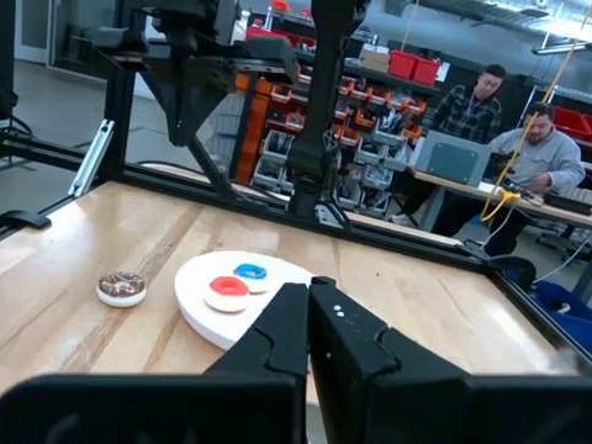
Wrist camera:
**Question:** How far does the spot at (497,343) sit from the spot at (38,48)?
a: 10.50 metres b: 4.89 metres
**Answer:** b

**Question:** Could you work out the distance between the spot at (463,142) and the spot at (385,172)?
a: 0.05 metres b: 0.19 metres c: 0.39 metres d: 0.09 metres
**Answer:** c

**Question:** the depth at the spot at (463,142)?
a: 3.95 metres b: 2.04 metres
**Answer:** b

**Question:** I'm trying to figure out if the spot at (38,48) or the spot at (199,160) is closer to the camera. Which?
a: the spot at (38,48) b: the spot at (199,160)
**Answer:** b

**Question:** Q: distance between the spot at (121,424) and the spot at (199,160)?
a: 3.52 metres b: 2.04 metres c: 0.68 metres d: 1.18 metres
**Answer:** c

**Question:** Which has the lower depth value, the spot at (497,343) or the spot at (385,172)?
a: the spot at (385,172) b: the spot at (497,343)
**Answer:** b

